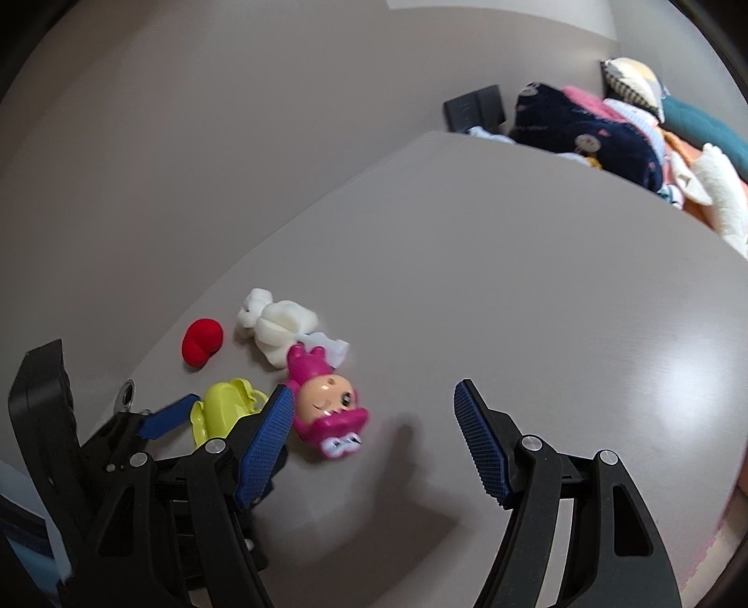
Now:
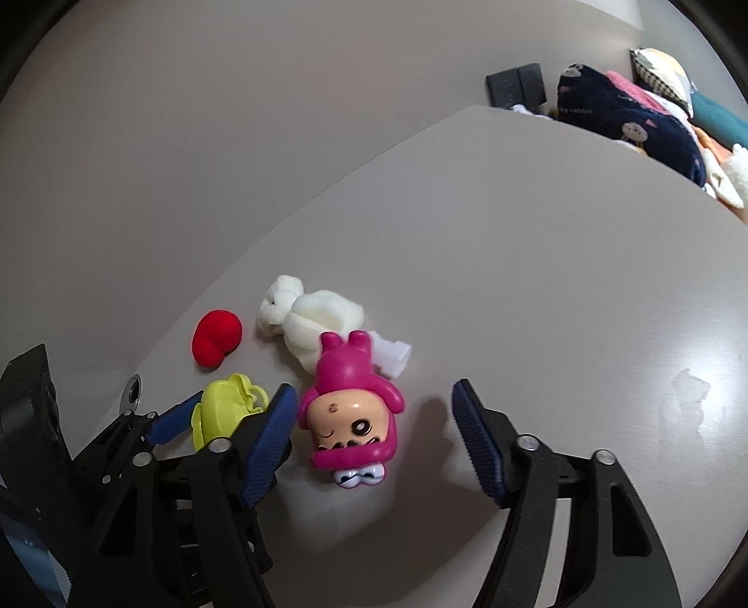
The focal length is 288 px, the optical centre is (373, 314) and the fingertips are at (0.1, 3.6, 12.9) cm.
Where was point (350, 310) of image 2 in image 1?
[305, 316]
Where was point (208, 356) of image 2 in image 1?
[195, 357]
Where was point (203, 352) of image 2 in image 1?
[191, 354]
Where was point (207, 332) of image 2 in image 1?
[195, 337]
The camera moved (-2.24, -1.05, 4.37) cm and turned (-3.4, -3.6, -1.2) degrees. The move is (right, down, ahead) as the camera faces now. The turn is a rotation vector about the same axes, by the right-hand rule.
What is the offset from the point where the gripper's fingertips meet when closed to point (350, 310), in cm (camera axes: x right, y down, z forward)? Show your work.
In image 1: (305, 316)
Lens distortion: small
Without the rotation = (305, 316) rotated by (3.4, 3.6, 1.2) degrees = (324, 298)
Shift in x = 324 - 350 = -26 px
Pixels from centre = 324 - 373 = -49 px
Depth = (focal length · move right - pixels from centre · move ahead) / shift = (288 · (-2.24) - (-49) · 4.37) / (-26) = (-645.12 - (-214.13)) / (-26) = -430.99 / (-26) = 16.6 cm
Right of the camera = (x - centre x) · depth / focal length = (350 - 373) · 16.6 / 288 = -1.3 cm
Down from the camera = (y - centre y) · depth / focal length = (310 - 314) · 16.6 / 288 = -0.2 cm
Offset = (right, down, depth) - fingertips = (-1.3, -0.2, 16.6) - (0.1, 3.6, 12.9) = (-1.4, -3.8, 3.7) cm
Would the fingertips close on that exact spot? no
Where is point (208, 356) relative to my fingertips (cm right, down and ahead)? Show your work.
In image 1: (195, 357)
Lens distortion: significant, but it mostly cancels in the depth
Without the rotation = (195, 357) rotated by (3.4, 3.6, 1.2) degrees = (220, 335)
Shift in y = 335 - 356 = -21 px
Pixels from centre = 335 - 314 = 21 px
Depth = (focal length · move down - pixels from centre · move ahead) / shift = (288 · (-1.05) - 21 · 4.37) / (-21) = (-302.4 - 91.77) / (-21) = -394.17 / (-21) = 18.8 cm
Right of the camera ≈ -12.4 cm
Down from the camera ≈ 3.1 cm
Offset = (right, down, depth) - fingertips = (-12.4, 3.1, 18.8) - (0.1, 3.6, 12.9) = (-12.5, -0.5, 5.9) cm
Would the fingertips close on that exact spot? no
